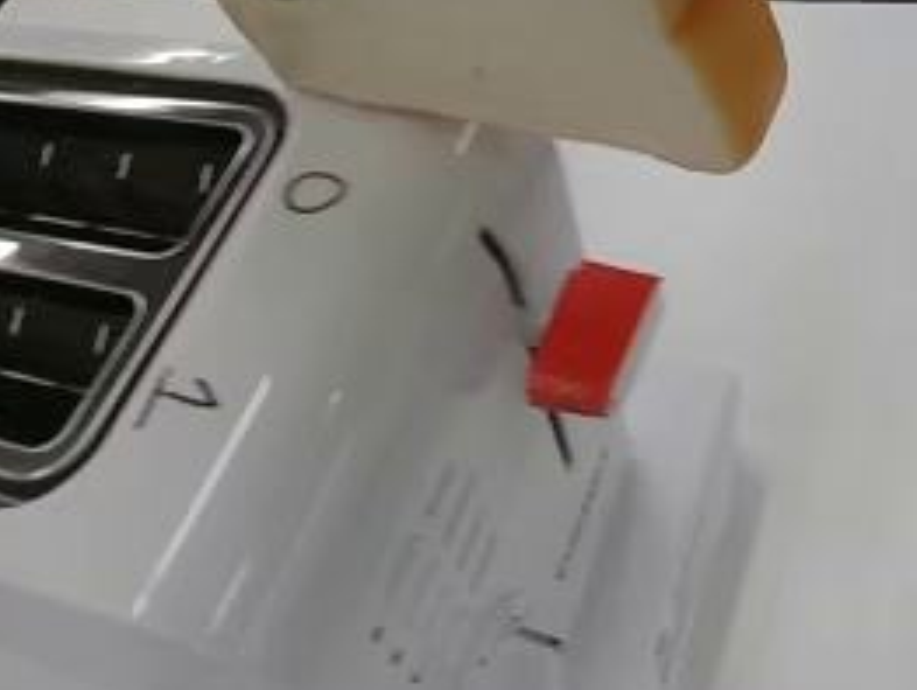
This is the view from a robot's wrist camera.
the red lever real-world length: 3 cm
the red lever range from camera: 23 cm
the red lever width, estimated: 2 cm
